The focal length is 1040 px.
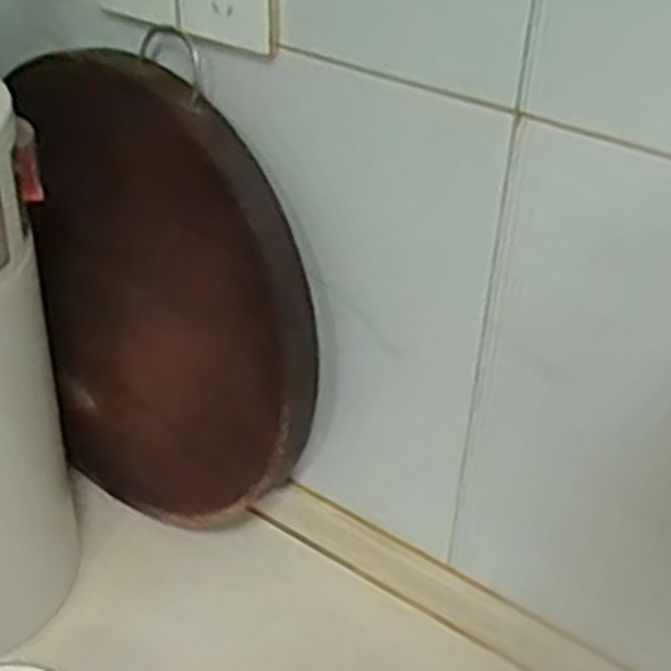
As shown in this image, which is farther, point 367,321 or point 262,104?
point 367,321

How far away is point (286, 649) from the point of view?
79.4cm

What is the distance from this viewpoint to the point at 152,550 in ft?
2.797

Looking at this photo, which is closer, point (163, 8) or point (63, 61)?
point (163, 8)

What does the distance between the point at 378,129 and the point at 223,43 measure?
0.381 ft

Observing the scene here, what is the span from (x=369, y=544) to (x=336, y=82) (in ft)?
1.199

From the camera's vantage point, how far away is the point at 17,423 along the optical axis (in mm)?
726

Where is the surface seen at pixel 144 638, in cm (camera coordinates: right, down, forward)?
(-15.0, 23.9, 79.9)

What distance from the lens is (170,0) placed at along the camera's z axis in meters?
0.690

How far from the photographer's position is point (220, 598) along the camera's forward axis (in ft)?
2.701

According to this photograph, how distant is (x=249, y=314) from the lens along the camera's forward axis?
2.766 ft

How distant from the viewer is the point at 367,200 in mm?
732

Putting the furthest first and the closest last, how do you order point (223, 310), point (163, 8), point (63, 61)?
point (223, 310), point (63, 61), point (163, 8)

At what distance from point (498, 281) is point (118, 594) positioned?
40.2cm

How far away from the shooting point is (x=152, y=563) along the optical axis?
2.772 feet

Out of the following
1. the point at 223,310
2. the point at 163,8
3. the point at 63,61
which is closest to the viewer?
the point at 163,8

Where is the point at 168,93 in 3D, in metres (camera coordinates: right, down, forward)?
(-0.114, -0.164, 0.713)

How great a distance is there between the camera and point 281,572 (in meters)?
0.835

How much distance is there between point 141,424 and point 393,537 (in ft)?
0.771

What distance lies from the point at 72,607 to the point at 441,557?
11.84 inches

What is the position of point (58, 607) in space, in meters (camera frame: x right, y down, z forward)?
(-0.226, 0.221, 0.823)

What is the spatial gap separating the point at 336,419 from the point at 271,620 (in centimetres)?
16.7
